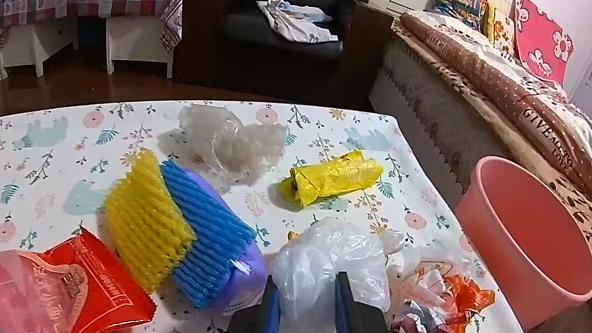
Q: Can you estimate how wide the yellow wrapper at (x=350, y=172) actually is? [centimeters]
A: 2.8
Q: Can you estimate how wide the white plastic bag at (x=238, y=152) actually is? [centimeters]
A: 5.2
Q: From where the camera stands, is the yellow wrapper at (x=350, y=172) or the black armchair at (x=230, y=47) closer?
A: yellow wrapper
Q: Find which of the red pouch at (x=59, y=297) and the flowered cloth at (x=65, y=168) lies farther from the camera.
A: flowered cloth
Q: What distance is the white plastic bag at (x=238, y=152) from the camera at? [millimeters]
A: 231
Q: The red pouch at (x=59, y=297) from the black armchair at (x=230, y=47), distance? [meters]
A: 1.275
